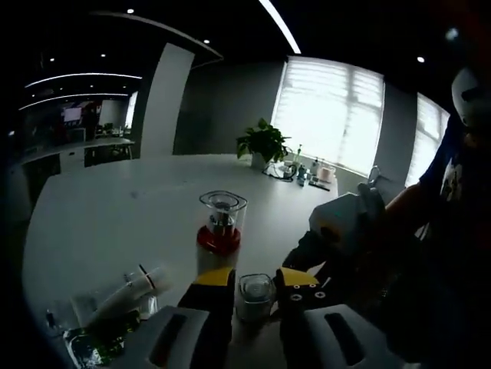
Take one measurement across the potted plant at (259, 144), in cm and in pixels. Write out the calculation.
Physical size: about 32.8 cm
Endpoints: (245, 130), (276, 161)
Size in pixels = sqrt((276 - 245)^2 + (161 - 130)^2) = 44 px
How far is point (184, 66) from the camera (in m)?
2.01
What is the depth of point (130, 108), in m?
3.44
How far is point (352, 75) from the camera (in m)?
1.59
